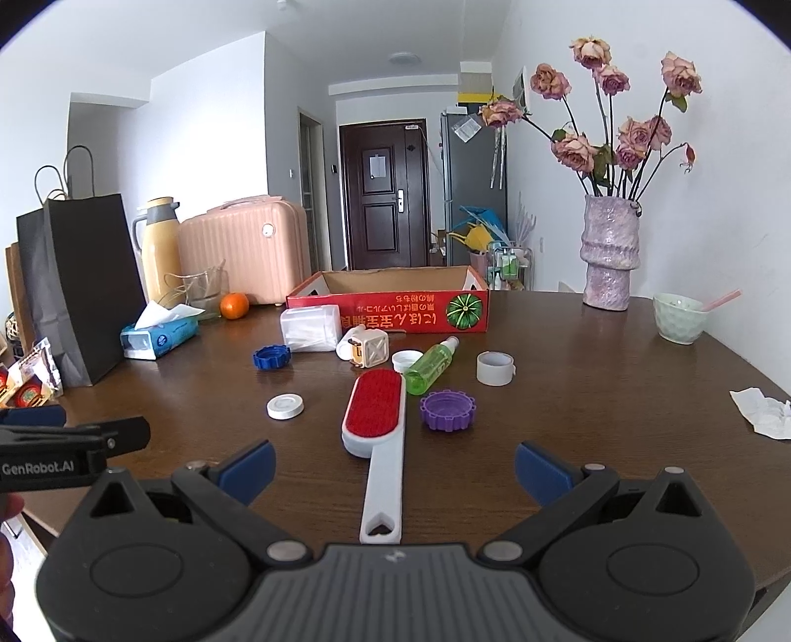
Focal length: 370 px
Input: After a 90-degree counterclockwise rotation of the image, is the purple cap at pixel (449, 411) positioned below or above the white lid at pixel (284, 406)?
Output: above
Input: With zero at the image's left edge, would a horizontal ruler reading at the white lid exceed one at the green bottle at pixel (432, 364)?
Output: no
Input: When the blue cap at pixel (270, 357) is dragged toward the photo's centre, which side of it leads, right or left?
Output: right
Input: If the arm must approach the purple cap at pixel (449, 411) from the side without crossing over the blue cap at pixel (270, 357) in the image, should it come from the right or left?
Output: right
